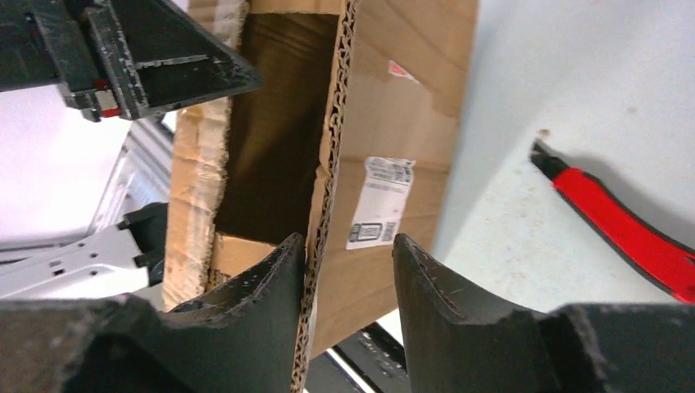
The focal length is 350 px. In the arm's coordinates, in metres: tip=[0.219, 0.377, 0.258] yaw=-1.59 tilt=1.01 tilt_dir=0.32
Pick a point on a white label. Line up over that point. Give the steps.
White label: pixel (387, 186)
Going straight down, the gripper lands at: (465, 220)
Gap right in the picture ~ -0.016 m
Gap up in the picture ~ 0.028 m
Picture right, in the arm's axes = (cos(yaw), sin(yaw)) = (cos(-1.59), sin(-1.59)) = (-0.019, -1.000)
Picture up, in the arm's axes = (-sin(yaw), cos(yaw)) = (1.000, -0.019)
Move = gap right * picture right + gap up * picture up = -0.016 * (-0.019, -1.000) + 0.028 * (1.000, -0.019) = (0.028, 0.015) m
New position = tip + move = (0.219, 0.377) + (0.028, 0.015) = (0.247, 0.392) m
Length of the move = sqrt(0.028**2 + 0.015**2) = 0.032 m
Lined up before the move (within 0.02 m)? 0.032 >= 0.02, so no
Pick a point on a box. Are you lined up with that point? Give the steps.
Box: pixel (346, 127)
Going straight down, the gripper lands at: (465, 220)
Gap right in the picture ~ -0.011 m
Gap up in the picture ~ 0.054 m
Picture right, in the arm's axes = (cos(yaw), sin(yaw)) = (cos(-1.59), sin(-1.59)) = (-0.019, -1.000)
Picture up, in the arm's axes = (-sin(yaw), cos(yaw)) = (1.000, -0.019)
Move = gap right * picture right + gap up * picture up = -0.011 * (-0.019, -1.000) + 0.054 * (1.000, -0.019) = (0.054, 0.010) m
New position = tip + move = (0.219, 0.377) + (0.054, 0.010) = (0.273, 0.387) m
Length of the move = sqrt(0.054**2 + 0.010**2) = 0.055 m
Lined up (within 0.02 m)? 0.055 >= 0.02, so no
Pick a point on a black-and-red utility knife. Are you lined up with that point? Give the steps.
Black-and-red utility knife: pixel (655, 254)
Going straight down, the gripper lands at: (465, 220)
Gap right in the picture ~ 0.152 m
Gap up in the picture ~ -0.026 m
Picture right, in the arm's axes = (cos(yaw), sin(yaw)) = (cos(-1.59), sin(-1.59)) = (-0.019, -1.000)
Picture up, in the arm's axes = (-sin(yaw), cos(yaw)) = (1.000, -0.019)
Move = gap right * picture right + gap up * picture up = 0.152 * (-0.019, -1.000) + (-0.026) * (1.000, -0.019) = (-0.029, -0.152) m
New position = tip + move = (0.219, 0.377) + (-0.029, -0.152) = (0.190, 0.225) m
Length of the move = sqrt((-0.029)**2 + (-0.152)**2) = 0.155 m
Lined up (within 0.02 m)? 0.155 >= 0.02, so no
